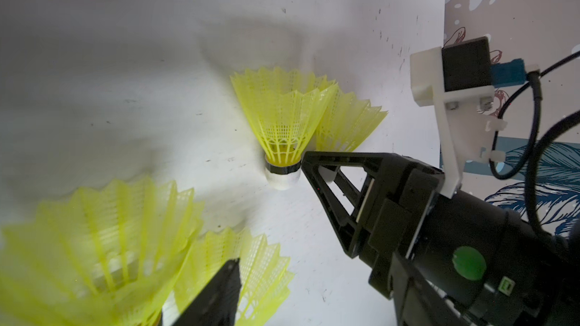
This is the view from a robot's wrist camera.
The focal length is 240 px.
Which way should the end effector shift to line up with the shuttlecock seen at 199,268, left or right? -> left
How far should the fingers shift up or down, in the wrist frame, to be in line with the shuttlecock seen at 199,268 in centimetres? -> 4.5 down
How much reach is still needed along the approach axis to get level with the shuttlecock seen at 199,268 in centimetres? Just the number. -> 3.2
